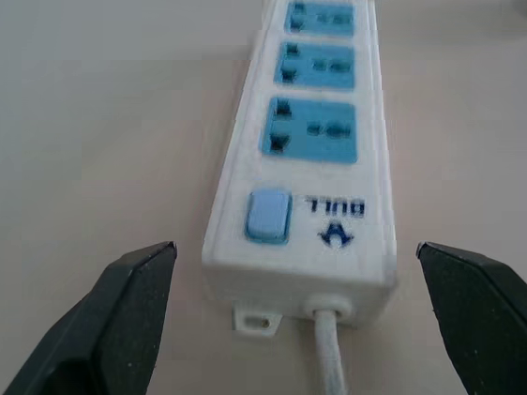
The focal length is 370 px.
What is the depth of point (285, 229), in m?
0.10
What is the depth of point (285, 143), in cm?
12.1
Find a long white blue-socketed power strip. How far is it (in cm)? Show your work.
Location: (314, 151)
Edge pixels: (223, 167), (388, 167)
Size in pixels = 388 - 223 = 165 px
Real size ≈ 5.3 cm
Distance from the camera = focal length · real size / size in pixels = 370 · 5.3 / 165 = 11.9 cm
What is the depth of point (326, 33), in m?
0.16
